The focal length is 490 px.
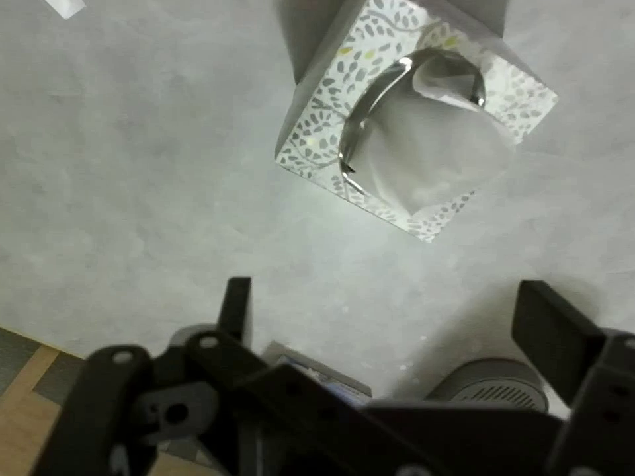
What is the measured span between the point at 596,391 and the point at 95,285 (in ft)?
1.815

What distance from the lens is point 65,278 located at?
551mm

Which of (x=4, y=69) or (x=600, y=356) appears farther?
(x=4, y=69)

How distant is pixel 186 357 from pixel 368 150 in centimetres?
18.7

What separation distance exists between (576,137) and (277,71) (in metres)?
0.246

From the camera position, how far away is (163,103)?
41.9 centimetres

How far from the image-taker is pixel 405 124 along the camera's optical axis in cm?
25.7

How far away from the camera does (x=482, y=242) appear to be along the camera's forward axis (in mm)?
464

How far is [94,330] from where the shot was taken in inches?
23.41

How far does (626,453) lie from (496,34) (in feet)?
1.130

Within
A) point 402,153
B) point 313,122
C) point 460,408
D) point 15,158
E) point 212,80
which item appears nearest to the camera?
point 460,408

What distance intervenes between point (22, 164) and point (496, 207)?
45.5 cm

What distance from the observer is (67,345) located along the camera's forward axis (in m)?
0.618

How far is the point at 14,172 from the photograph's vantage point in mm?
476

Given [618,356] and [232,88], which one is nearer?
[618,356]

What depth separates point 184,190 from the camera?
0.467m

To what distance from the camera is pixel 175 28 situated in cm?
38.3

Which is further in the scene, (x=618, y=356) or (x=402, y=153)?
(x=402, y=153)

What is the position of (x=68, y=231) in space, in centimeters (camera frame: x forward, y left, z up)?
(51.1, 26.8, 0.7)

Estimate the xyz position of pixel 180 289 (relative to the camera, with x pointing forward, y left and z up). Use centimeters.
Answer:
(54.1, 15.5, -5.8)

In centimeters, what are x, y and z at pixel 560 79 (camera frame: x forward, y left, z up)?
(37.6, -18.3, 12.0)

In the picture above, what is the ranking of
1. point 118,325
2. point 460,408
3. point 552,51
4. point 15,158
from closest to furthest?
point 460,408 < point 552,51 < point 15,158 < point 118,325

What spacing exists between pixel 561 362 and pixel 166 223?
1.384 ft
